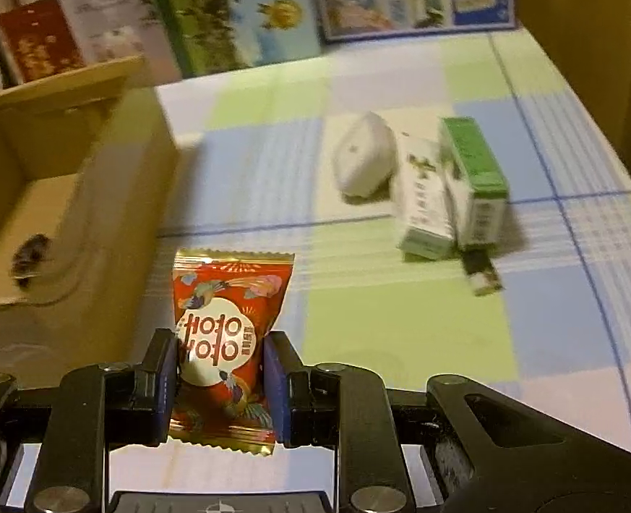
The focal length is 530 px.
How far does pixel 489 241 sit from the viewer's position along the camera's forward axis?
401 mm

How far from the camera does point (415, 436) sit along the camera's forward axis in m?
0.091

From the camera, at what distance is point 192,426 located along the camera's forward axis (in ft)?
0.432

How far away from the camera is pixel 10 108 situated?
1.711 ft

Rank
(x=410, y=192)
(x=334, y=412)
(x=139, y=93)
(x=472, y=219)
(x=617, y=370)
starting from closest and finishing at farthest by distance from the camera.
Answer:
(x=334, y=412) → (x=617, y=370) → (x=472, y=219) → (x=410, y=192) → (x=139, y=93)

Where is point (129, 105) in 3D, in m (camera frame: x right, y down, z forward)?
(-0.163, -0.134, 0.446)

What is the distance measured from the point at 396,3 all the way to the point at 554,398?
0.559m

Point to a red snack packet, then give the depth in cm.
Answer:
(225, 336), 13.9 cm

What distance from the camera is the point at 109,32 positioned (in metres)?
0.663

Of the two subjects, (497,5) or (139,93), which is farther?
(497,5)

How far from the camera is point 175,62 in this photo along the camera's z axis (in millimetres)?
704

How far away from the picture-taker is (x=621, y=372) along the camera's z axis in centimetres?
32.0

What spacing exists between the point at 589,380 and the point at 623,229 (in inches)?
6.04

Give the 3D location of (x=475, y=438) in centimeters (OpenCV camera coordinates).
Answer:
(2.4, 2.7, 7.5)

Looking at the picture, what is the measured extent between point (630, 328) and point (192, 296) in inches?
13.02

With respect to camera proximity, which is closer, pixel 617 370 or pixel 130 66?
pixel 617 370

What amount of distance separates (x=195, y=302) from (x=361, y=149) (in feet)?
1.126

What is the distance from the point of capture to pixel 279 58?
0.706 m
